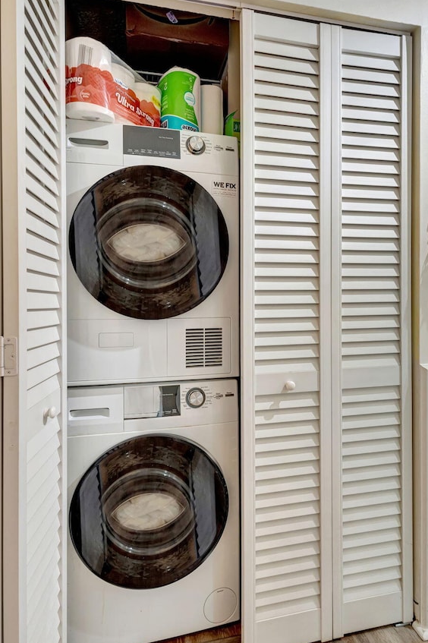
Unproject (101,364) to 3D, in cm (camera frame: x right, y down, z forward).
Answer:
(-37, 14, 132)

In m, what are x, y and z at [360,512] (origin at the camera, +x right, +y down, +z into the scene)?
(0.54, 0.70, 1.47)

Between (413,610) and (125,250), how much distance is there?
170 centimetres

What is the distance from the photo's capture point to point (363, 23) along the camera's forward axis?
1365mm

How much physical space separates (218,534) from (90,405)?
63 centimetres

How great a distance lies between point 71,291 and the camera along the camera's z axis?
4.19ft

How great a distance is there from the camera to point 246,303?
1323mm

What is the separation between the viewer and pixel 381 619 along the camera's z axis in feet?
4.87

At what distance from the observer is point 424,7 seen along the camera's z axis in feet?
4.52

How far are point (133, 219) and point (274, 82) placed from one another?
661 mm

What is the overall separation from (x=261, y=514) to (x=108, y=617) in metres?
0.60

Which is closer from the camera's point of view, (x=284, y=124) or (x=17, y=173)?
(x=17, y=173)

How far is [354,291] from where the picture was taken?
1426 millimetres

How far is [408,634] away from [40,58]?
7.25 ft

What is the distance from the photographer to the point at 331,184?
137 cm

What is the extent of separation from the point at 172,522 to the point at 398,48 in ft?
6.12

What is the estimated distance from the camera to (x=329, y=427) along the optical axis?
4.64 feet

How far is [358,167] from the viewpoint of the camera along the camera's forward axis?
140 centimetres

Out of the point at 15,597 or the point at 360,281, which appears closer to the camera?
the point at 15,597

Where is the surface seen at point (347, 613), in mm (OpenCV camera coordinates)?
(485, 1053, 1458)
